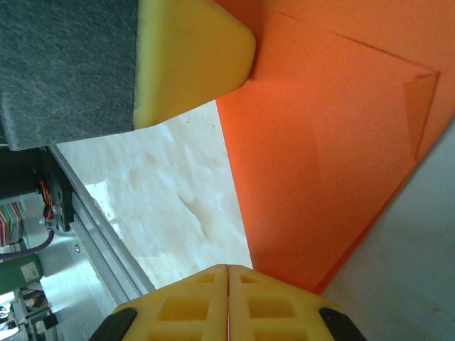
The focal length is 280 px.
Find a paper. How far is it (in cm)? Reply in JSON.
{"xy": [327, 156], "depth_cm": 7.6}
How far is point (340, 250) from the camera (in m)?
0.08
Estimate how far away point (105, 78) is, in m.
0.06
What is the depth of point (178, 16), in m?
0.06
